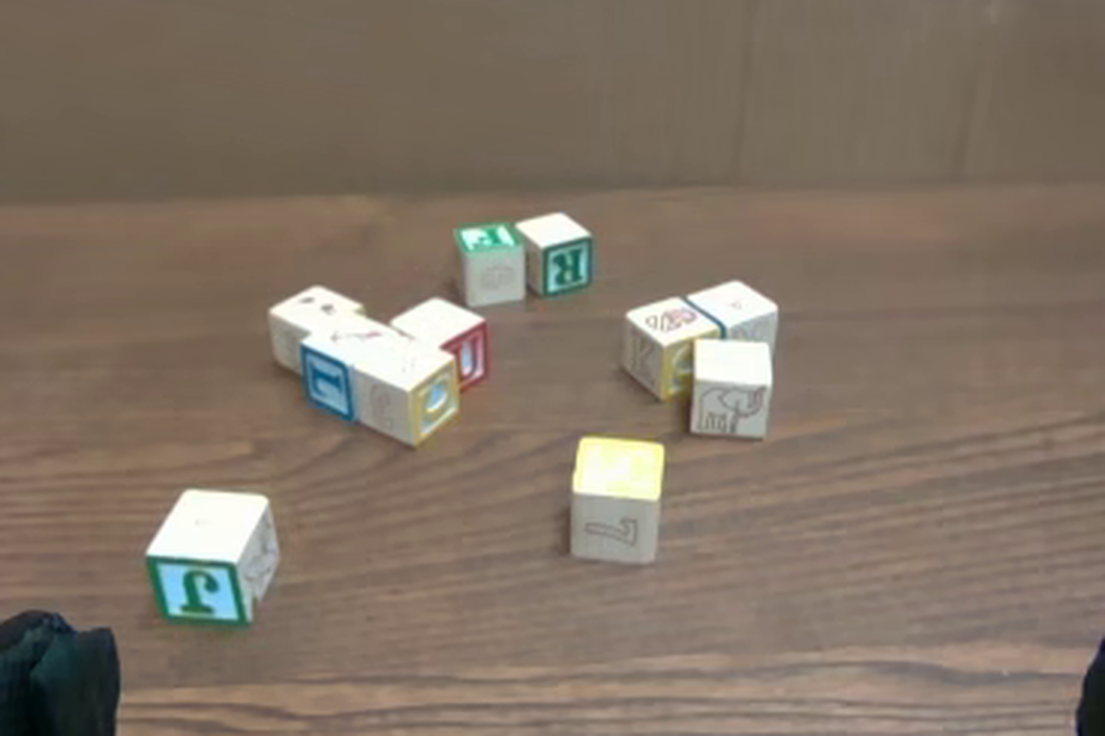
(1) The green-lettered cube located at (214, 545) width (mm)? Just the number.
Solution: 41
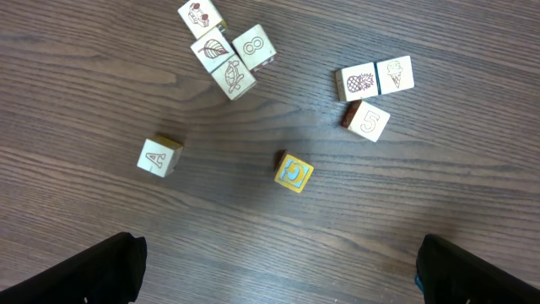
(2) The yellow cube located at (295, 170) width (mm)? Just the number.
Solution: 31
